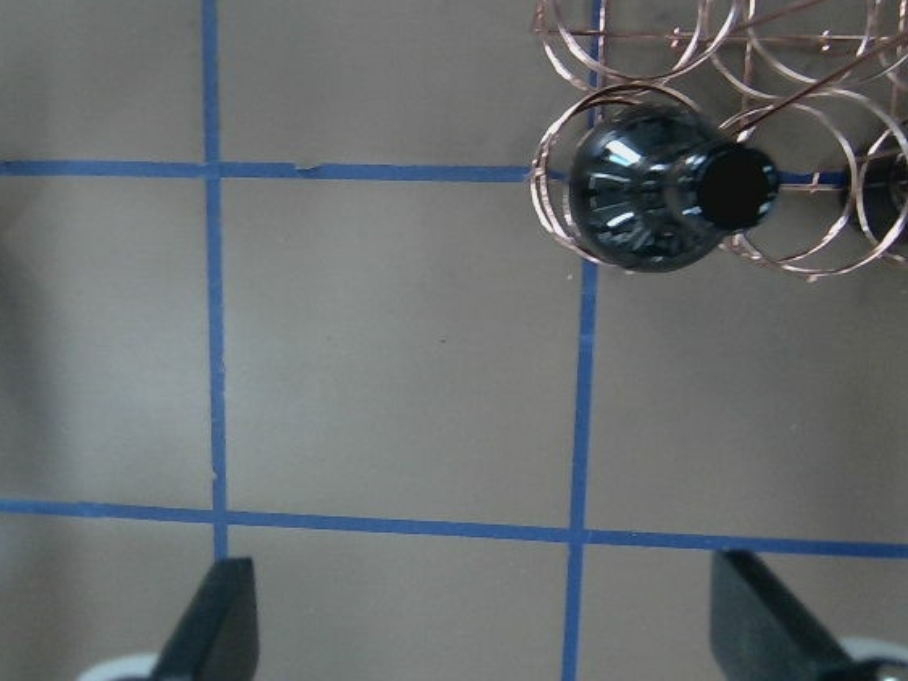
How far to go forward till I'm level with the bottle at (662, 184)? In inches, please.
4.1 inches forward.
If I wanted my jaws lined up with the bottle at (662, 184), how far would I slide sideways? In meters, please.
Around 0.069 meters to the right.
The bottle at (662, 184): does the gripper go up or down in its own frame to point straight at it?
It's up.
